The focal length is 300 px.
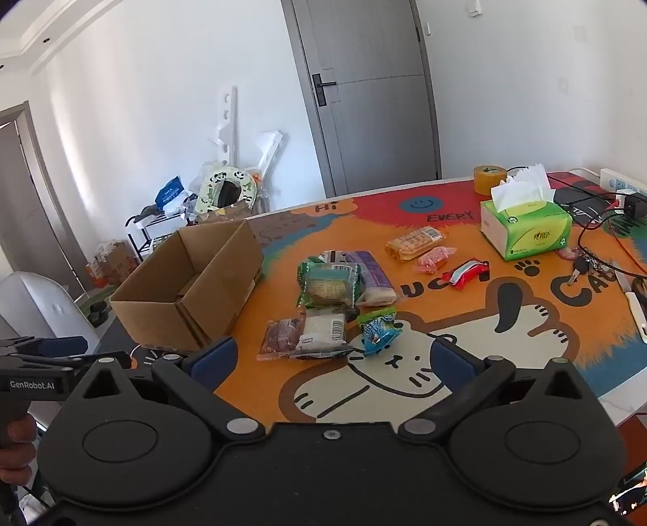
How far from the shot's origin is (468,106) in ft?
4.285

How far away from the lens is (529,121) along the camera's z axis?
84.4cm

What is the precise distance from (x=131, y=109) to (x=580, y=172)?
265.8cm

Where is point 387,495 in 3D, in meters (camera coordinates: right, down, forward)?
(0.009, 0.037, 0.038)

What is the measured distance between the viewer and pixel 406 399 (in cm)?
26.7

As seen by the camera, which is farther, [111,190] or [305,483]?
[111,190]

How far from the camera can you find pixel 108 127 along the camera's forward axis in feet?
5.703

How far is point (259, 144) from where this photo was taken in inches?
75.36

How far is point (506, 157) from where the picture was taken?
1.100 m

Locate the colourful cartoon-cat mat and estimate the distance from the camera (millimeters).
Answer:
(525,323), 301 millimeters

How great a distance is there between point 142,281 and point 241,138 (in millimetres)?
1788

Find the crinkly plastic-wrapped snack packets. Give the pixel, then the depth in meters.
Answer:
(335,300), 0.362 meters

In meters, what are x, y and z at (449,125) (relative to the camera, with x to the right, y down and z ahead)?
(0.733, -0.884, 1.638)

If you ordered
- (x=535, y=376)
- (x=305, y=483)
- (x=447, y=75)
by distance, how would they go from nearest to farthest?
(x=305, y=483)
(x=535, y=376)
(x=447, y=75)

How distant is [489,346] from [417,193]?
0.454m

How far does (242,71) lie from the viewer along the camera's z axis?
1.653 metres

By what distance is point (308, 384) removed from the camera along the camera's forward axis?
1.004 ft

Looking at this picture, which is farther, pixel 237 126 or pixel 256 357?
pixel 237 126

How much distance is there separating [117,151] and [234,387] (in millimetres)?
2487
